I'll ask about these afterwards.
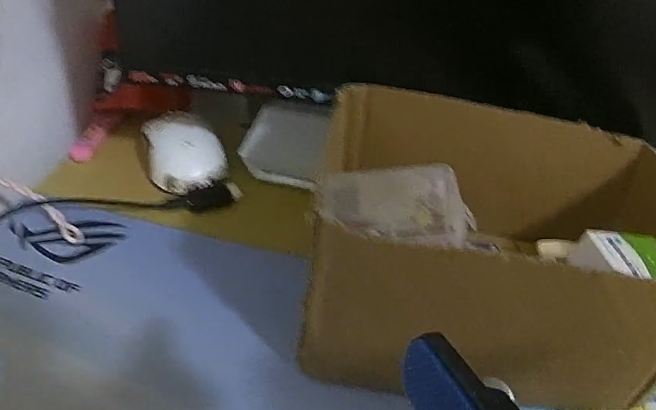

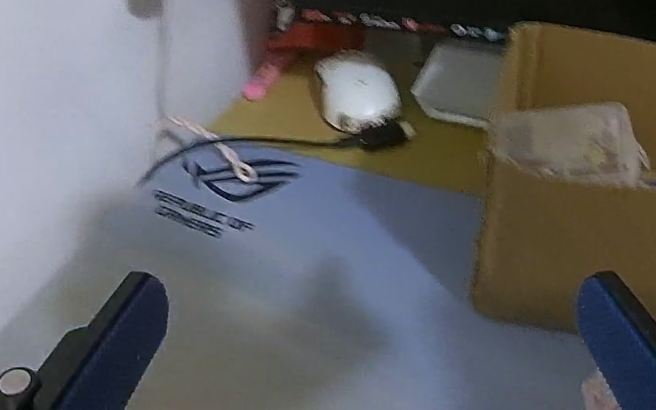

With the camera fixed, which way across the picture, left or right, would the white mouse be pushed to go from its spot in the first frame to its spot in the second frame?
right

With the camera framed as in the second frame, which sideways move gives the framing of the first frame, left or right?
right

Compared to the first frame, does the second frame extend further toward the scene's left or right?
left

